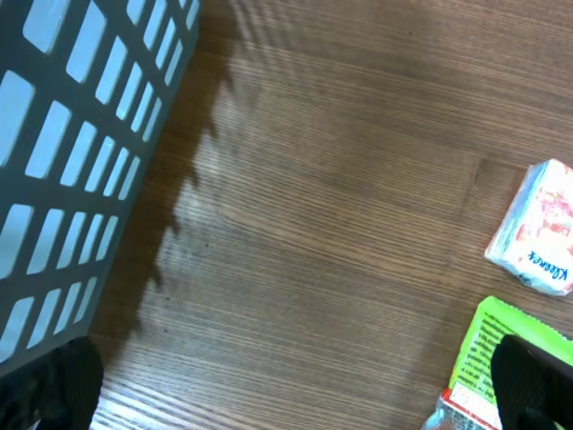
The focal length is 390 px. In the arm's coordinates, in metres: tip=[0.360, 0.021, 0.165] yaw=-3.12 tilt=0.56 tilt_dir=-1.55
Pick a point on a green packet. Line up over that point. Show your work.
Green packet: pixel (498, 321)
Going straight down, the gripper lands at: (296, 294)
Error right in the image: about 0.131 m
Error up in the image: about -0.015 m
Image right, in the arm's axes = (cos(yaw), sin(yaw)) = (cos(-3.12), sin(-3.12)) = (-1.000, -0.022)
Image up, in the arm's axes = (-sin(yaw), cos(yaw)) = (0.022, -1.000)
Move = error right * image right + error up * image up = 0.131 * (-1.000, -0.022) + (-0.015) * (0.022, -1.000) = (-0.131, 0.012) m
New position = tip + move = (0.360, 0.021) + (-0.131, 0.012) = (0.229, 0.033) m
Distance to move = sqrt((-0.131)^2 + 0.012^2) = 0.132 m
Lined up already (within 0.02 m)? 0.132 >= 0.02, so no
